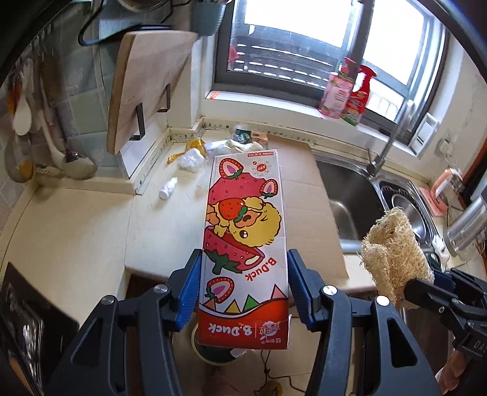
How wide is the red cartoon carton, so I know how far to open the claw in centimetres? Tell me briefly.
4.8 cm, roughly.
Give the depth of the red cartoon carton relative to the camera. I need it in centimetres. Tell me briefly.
Depth: 10.0 cm.
